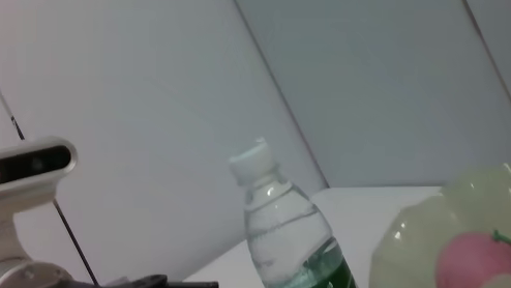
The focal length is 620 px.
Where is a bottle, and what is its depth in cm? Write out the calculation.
Pixel: (300, 265)
Edges: (250, 252), (324, 217)
Span in the image = sqrt((324 - 250)^2 + (252 - 217)^2) = 82 px
Physical span ≈ 5.7 cm
Depth = focal length * physical span / span in the image = 620 * 5.7 / 82 = 43.1 cm
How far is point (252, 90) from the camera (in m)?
0.942
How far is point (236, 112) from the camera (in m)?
0.929
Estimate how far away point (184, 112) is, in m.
0.901
